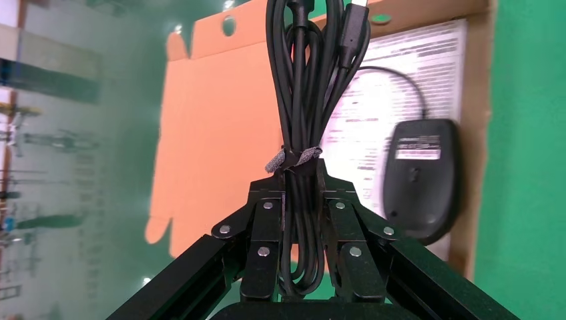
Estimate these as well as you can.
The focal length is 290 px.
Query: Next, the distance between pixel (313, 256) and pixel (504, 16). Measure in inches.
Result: 8.8 inches or so.
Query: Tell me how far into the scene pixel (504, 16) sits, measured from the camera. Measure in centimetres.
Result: 21.3 centimetres from the camera.
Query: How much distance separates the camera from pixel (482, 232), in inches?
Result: 8.5 inches from the camera.
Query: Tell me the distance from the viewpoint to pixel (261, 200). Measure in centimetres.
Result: Approximately 12.6 centimetres.
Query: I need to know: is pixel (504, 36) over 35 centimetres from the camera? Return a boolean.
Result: false
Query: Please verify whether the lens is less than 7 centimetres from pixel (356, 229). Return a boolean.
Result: false
